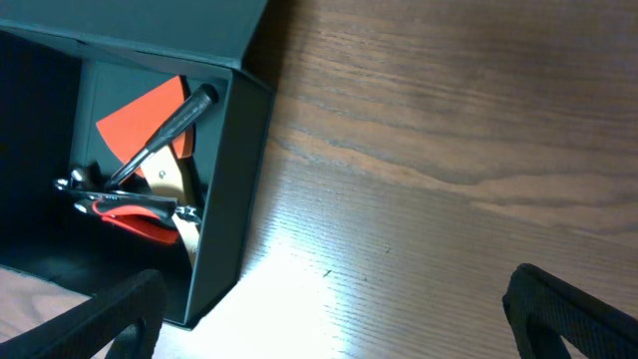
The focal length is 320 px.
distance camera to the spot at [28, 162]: 28 centimeters
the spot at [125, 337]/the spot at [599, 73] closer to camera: the spot at [125, 337]
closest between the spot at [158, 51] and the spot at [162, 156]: the spot at [158, 51]
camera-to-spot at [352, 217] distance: 28 centimeters
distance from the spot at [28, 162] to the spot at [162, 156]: 12 centimeters
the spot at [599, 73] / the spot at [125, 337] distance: 33 centimeters
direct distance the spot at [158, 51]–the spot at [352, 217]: 19 centimeters
